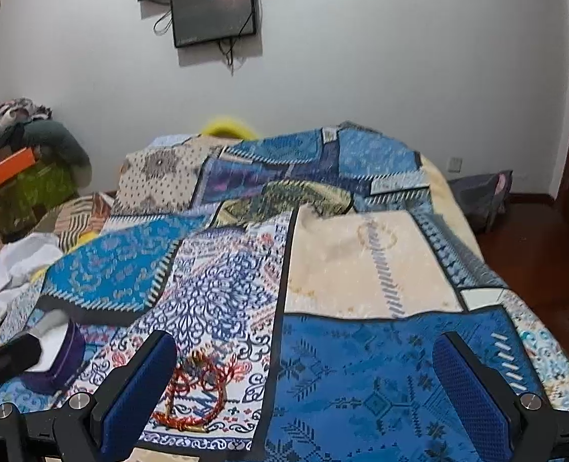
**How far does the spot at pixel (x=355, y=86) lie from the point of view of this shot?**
1.38 m

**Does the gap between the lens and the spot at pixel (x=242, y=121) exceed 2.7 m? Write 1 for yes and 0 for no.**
0

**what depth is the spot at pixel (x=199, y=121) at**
1.49 m

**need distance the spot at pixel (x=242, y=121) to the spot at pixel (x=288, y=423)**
1.51 m

